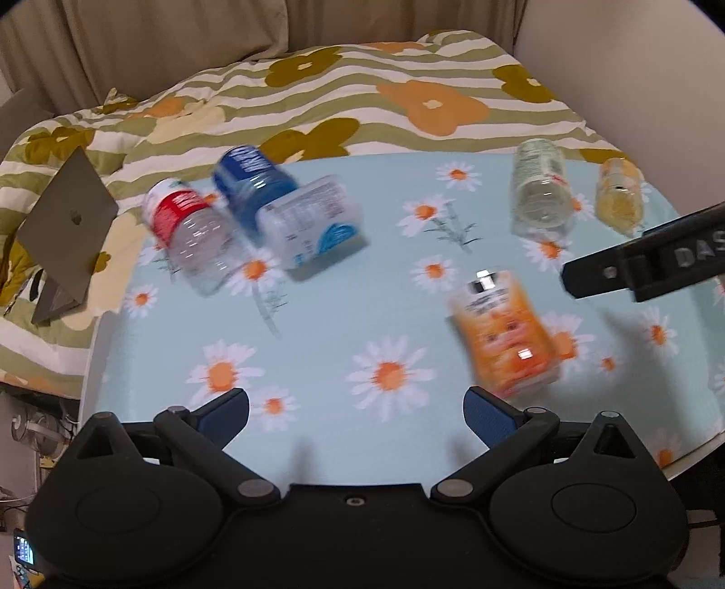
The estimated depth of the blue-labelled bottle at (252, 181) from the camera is 26.7 cm.
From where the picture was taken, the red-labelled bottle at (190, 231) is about 25.2 cm away.
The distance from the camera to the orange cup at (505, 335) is 19.6 cm.
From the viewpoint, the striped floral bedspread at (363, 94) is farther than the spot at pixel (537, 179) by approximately 41.9 cm.
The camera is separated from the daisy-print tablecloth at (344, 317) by 26.7 cm.
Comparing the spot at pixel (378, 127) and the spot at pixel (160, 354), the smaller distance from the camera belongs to the spot at pixel (160, 354).
